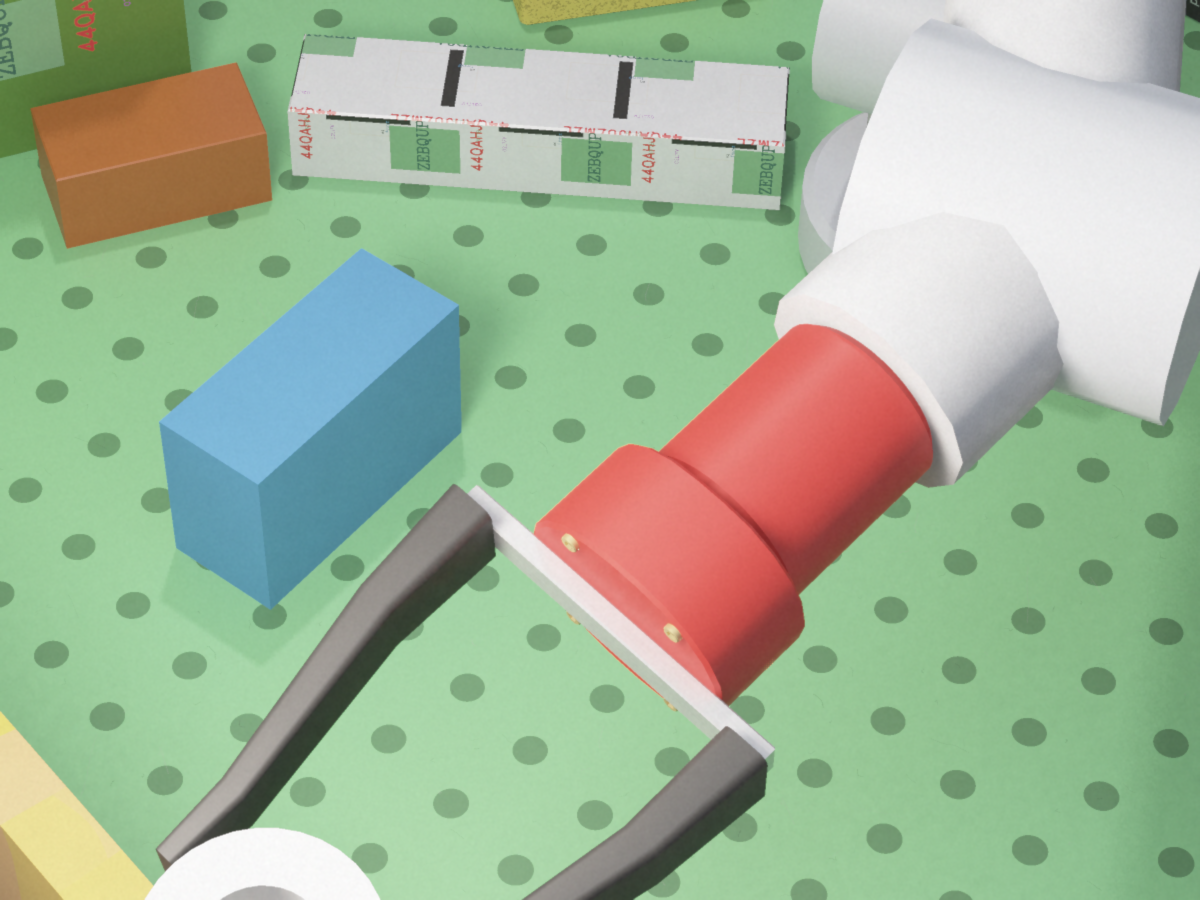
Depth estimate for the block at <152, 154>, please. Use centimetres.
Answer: 122 cm
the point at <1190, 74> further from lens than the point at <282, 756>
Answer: Yep
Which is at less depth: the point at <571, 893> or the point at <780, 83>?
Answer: The point at <571, 893>
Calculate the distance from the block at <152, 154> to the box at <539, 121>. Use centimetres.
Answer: 15 cm
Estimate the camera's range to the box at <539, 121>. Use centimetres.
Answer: 123 cm
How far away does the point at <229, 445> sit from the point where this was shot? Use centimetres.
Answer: 108 cm
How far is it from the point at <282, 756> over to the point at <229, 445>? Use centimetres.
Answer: 35 cm
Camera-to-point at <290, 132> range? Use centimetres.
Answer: 125 cm
